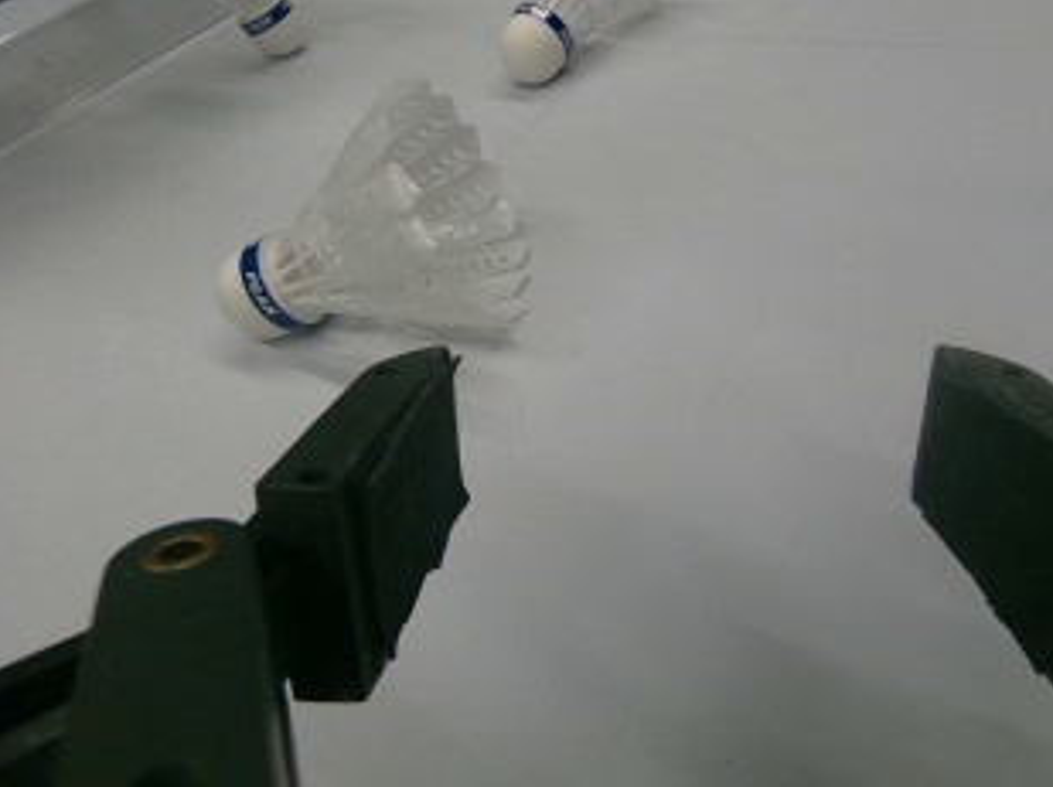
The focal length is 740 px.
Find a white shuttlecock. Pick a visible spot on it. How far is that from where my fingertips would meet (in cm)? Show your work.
Where the fingertips would meet: at (687, 435), depth ≈ 11.2 cm
White shuttlecock: at (403, 250), depth ≈ 16.4 cm
Forward = object depth - fingertip depth = 16.4 - 11.2 = 5.2 cm
Right of the fingertips ≈ -5.9 cm
Down from the fingertips ≈ -3.7 cm
Total distance = sqrt(forward^2 + right^2 + down^2) = sqrt(5.2^2 + (-5.9)^2 + (-3.7)^2) = 8.7 cm
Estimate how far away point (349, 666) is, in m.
0.073
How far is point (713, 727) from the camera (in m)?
0.120
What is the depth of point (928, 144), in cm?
22.5
